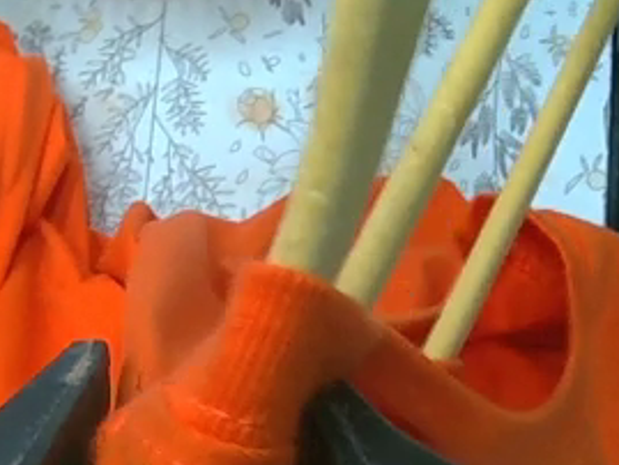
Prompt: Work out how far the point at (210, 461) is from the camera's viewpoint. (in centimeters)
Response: It's 10.3 cm away.

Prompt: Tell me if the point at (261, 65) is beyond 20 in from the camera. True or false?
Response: false

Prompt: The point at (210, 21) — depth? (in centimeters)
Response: It's 44.0 cm away.

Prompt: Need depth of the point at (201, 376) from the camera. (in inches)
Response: Estimated at 4.2 in.

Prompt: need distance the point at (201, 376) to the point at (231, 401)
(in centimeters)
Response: Straight line: 0.5 cm.

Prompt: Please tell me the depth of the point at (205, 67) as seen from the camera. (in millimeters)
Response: Its depth is about 432 mm.

